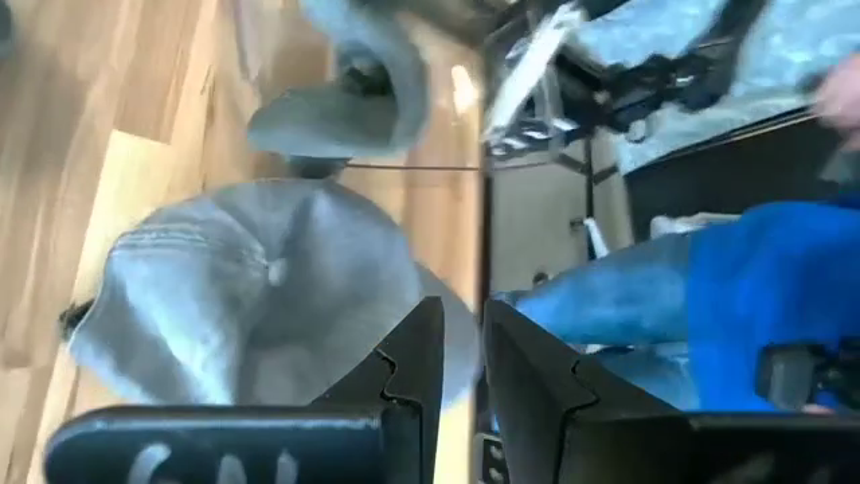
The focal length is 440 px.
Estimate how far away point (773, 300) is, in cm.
61.2
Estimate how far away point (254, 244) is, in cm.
23.9
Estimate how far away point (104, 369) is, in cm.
23.4
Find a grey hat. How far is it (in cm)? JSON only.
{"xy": [264, 280], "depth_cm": 24.1}
